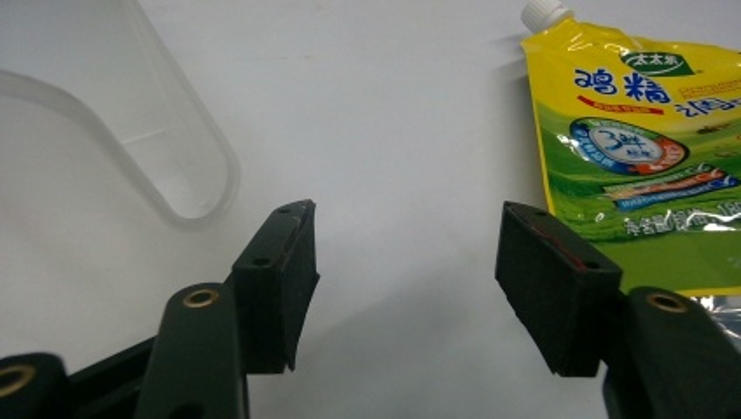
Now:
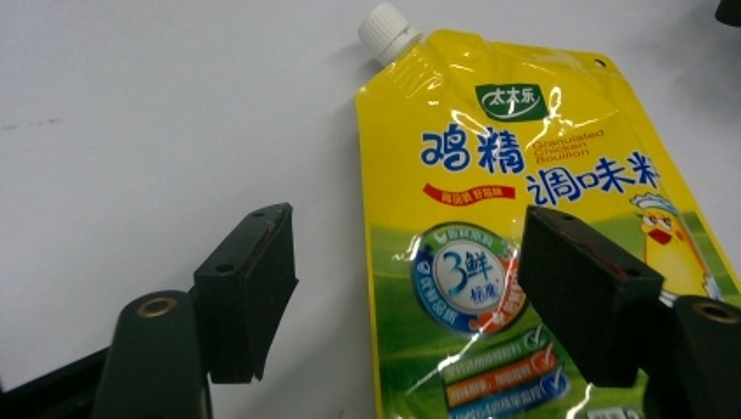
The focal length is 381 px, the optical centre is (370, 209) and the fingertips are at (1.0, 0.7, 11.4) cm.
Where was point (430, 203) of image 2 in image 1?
[583, 105]
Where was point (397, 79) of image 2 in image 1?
[552, 36]
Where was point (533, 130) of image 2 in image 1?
[678, 82]
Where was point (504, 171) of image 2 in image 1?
[650, 102]
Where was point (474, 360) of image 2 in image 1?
[635, 183]
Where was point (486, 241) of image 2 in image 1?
[638, 131]
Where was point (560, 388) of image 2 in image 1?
[731, 183]
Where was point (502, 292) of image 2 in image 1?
[657, 156]
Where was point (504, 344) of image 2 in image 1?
[664, 176]
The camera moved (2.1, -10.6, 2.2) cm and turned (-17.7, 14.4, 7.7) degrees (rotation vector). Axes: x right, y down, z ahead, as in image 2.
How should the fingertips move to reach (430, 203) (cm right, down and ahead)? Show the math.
In image 1: (583, 105)
Lens distortion: small
Corrected for the turn = (583, 105) rotated by (17.7, -14.4, -7.7) degrees = (468, -43)
Parallax in y = -43 - 203 = -246 px
Pixels from centre = -43 - 209 = -252 px
Depth = (focal length * move down - pixels from centre * move ahead) / parallax = (381 * (-10.6) - (-252) * 2.2) / (-246) = (-4038.6 - (-554.4)) / (-246) = -3484.2 / (-246) = 14.2 cm
Right of the camera = (x - centre x) * depth / focal length = (430 - 370) * 14.2 / 381 = 2.2 cm
Down from the camera = (y - centre y) * depth / focal length = (203 - 209) * 14.2 / 381 = -0.2 cm
From the fingertips = (right, down, depth) - fingertips = (2.2, -0.2, 14.2) - (1.0, 0.7, 11.4) = (1.2, -0.9, 2.8) cm
If I closed now, would that point be between the fingertips? no
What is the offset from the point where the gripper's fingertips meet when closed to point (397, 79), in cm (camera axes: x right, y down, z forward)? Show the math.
In image 1: (552, 36)
Lens distortion: small
Corrected for the turn = (552, 36) rotated by (17.7, -14.4, -7.7) degrees = (436, -132)
Parallax in y = -132 - 79 = -211 px
Pixels from centre = -132 - 209 = -341 px
Depth = (focal length * move down - pixels from centre * move ahead) / parallax = (381 * (-10.6) - (-341) * 2.2) / (-211) = (-4038.6 - (-750.2)) / (-211) = -3288.4 / (-211) = 15.6 cm
Right of the camera = (x - centre x) * depth / focal length = (397 - 370) * 15.6 / 381 = 1.1 cm
Down from the camera = (y - centre y) * depth / focal length = (79 - 209) * 15.6 / 381 = -5.3 cm
From the fingertips = (right, down, depth) - fingertips = (1.1, -5.3, 15.6) - (1.0, 0.7, 11.4) = (0.1, -6.0, 4.2) cm
If I closed now, would that point be between the fingertips? no
